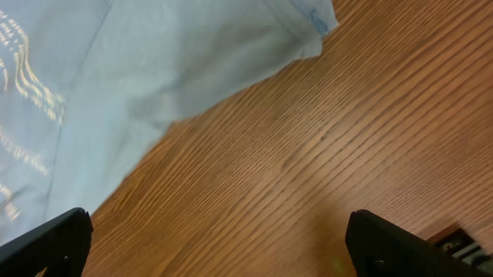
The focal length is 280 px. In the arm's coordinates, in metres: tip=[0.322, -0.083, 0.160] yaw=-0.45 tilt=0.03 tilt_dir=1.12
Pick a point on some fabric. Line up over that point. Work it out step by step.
Fabric: pixel (97, 54)
Spot straight below the gripper: (219, 90)
Offset right in the image: about -0.106 m
Offset up in the image: about 0.031 m
Image right, in the arm's axes = (cos(yaw), sin(yaw)) = (cos(-0.45), sin(-0.45)) = (0.900, -0.435)
Image up, in the arm's axes = (-sin(yaw), cos(yaw)) = (0.435, 0.900)
Move = offset right * image right + offset up * image up = -0.106 * (0.900, -0.435) + 0.031 * (0.435, 0.900) = (-0.082, 0.074) m
Target = tip + move = (0.322, -0.083) + (-0.082, 0.074) = (0.240, -0.009) m
Distance to move = sqrt((-0.082)^2 + 0.074^2) = 0.110 m
Lined up to begin with (within 0.02 m)? 0.110 >= 0.02, so no
